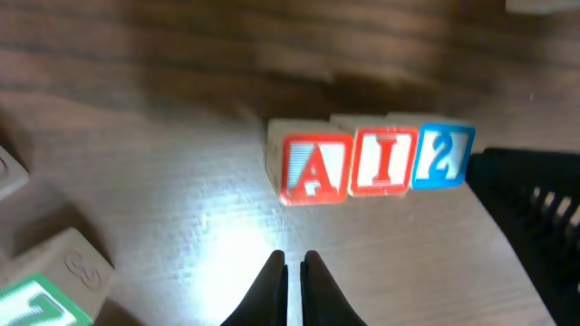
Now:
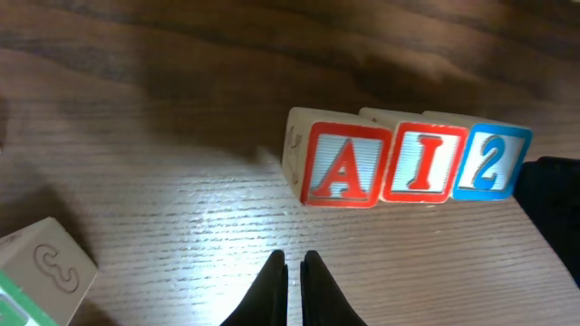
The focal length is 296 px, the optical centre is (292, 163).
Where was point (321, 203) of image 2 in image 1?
[299, 201]
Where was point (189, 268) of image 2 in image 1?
[194, 266]
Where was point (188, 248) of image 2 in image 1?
[191, 248]
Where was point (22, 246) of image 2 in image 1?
[54, 254]
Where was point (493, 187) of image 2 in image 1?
[446, 177]
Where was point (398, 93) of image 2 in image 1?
[362, 101]
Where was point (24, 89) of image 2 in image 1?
[46, 124]
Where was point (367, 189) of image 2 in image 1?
[337, 187]
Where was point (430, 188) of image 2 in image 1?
[391, 182]
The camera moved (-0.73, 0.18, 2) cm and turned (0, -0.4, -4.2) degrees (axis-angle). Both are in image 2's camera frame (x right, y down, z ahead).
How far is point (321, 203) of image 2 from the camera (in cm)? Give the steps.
In image 1: (299, 201)
Lens distortion: small
With the camera's turn undone = (299, 201) rotated by (0, 0.4, 4.2) degrees = (298, 201)
Parallax in x = 298 - 321 = -23 px
Pixels from centre = 298 - 292 = 6 px
Depth = (focal length * move right - pixels from centre * move ahead) / parallax = (296 * (-0.73) - 6 * 2) / (-23) = (-216.08 - 12) / (-23) = -228.08 / (-23) = 9.9 cm
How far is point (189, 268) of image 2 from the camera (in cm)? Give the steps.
In image 1: (194, 266)
Lens distortion: small
With the camera's turn undone = (194, 266) rotated by (0, 0.4, 4.2) degrees = (189, 258)
Parallax in y = 258 - 268 = -10 px
Pixels from centre = 258 - 163 = 95 px
Depth = (focal length * move down - pixels from centre * move ahead) / parallax = (296 * 0.18 - 95 * 2) / (-10) = (53.28 - 190) / (-10) = -136.72 / (-10) = 13.7 cm
